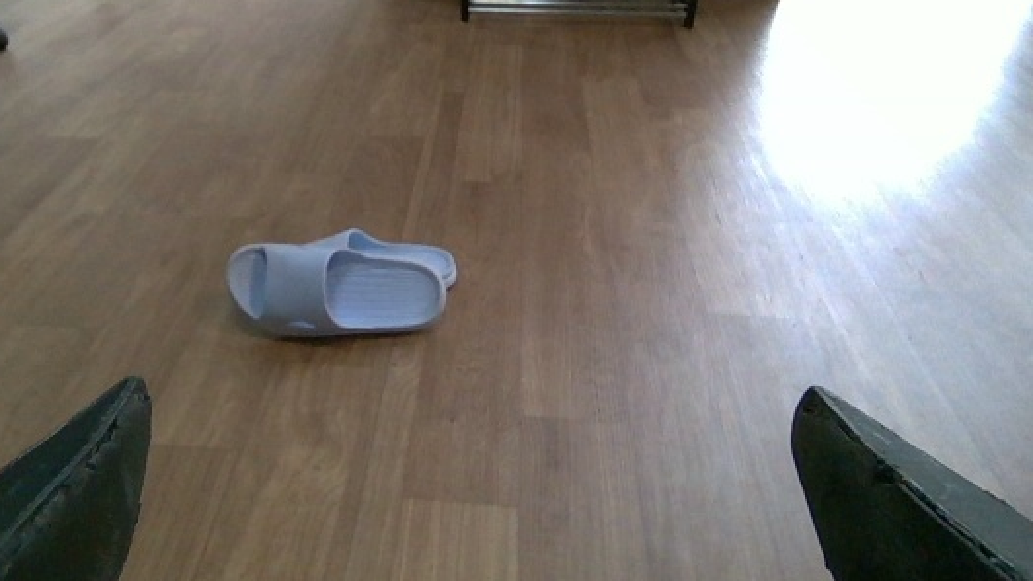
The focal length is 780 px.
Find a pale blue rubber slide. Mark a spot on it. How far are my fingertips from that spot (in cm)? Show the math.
Where the fingertips would meet: pixel (470, 406), depth ≈ 10.0 cm
Pale blue rubber slide: pixel (295, 289), depth ≈ 80.0 cm
Ahead = object depth − fingertip depth = 80.0 − 10.0 = 70.0 cm
Right of the fingertips ≈ -12.6 cm
Down from the fingertips ≈ 3.7 cm
Distance = √(ahead² + right² + down²) = √(70.0² + (-12.6)² + 3.7²) = 71.2 cm
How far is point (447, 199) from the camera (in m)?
1.09
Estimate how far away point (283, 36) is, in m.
1.68
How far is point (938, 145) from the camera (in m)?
1.21
